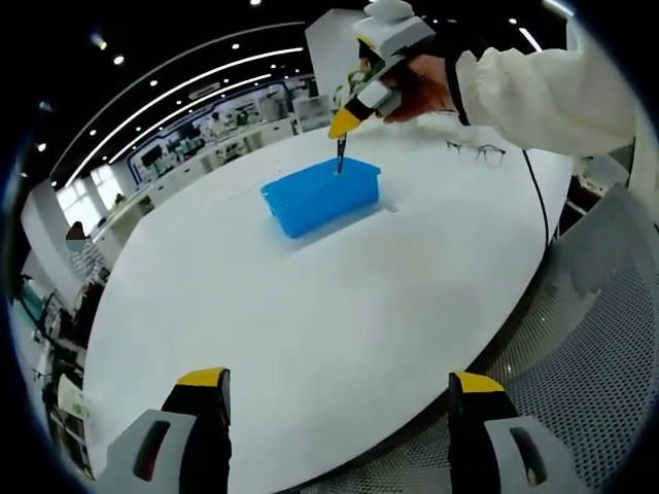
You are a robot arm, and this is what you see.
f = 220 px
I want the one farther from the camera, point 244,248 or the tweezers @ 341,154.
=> point 244,248
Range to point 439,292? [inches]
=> 7.8 inches
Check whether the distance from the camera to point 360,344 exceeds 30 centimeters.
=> no
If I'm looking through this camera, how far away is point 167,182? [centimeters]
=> 175.7 centimeters
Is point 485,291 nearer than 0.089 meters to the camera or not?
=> no
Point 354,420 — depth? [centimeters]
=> 13.3 centimeters
